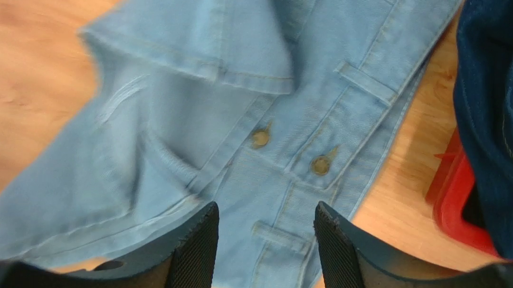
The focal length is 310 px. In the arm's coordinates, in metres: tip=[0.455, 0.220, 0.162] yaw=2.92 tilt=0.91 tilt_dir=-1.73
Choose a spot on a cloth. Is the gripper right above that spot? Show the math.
Cloth: pixel (242, 114)
Going straight down, the gripper lands at: (283, 191)
Offset right in the image ≈ -0.039 m
Offset up in the image ≈ 0.073 m
Image right, in the arm's axes = (cos(yaw), sin(yaw)) = (cos(2.92), sin(2.92)) = (-0.976, 0.220)
Image up, in the arm's axes = (-sin(yaw), cos(yaw)) = (-0.220, -0.976)
Move = offset right × image right + offset up × image up = -0.039 × (-0.976, 0.220) + 0.073 × (-0.220, -0.976) = (0.022, -0.080) m
Target = tip + move = (0.455, 0.220) + (0.022, -0.080) = (0.477, 0.140) m
Distance to move = √(0.022² + (-0.080)²) = 0.083 m
Lined up (within 0.02 m)? 0.083 ≥ 0.02, so no
